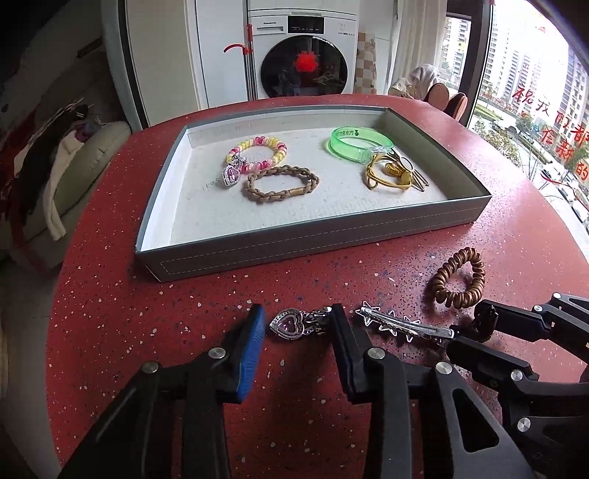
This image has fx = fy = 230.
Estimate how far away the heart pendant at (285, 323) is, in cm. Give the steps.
True size ~ 1.7 cm
Edge pixels: (284, 309), (288, 339)
Size in pixels = sqrt((288 - 284)**2 + (339 - 309)**2) = 30 px
Depth = focal length * true size / size in pixels = 230 * 1.7 / 30 = 13.0 cm
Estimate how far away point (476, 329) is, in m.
0.110
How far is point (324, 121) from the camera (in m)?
0.277
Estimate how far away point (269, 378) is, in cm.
10.8
